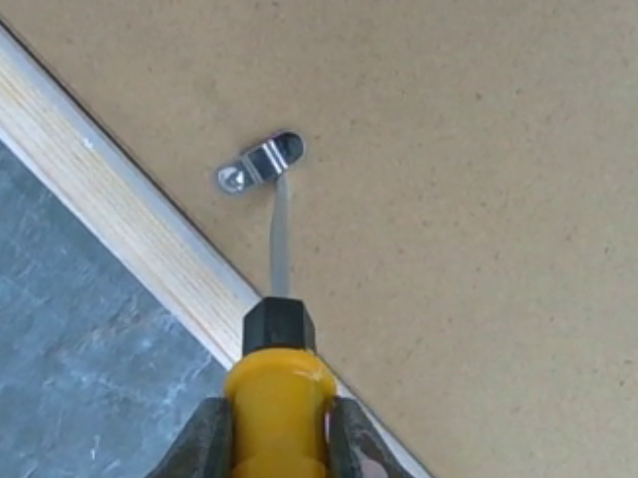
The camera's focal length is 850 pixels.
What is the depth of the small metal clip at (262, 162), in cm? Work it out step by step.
Physical size: about 2.2 cm
Endpoints: (219, 188), (302, 140)
Size in pixels = sqrt((302 - 219)^2 + (188 - 140)^2) = 96 px
Depth = focal length * physical size / size in pixels = 850 * 2.2 / 96 = 19.5 cm
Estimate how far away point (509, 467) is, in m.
0.220
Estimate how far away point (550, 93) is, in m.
0.187
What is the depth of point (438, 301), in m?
0.206
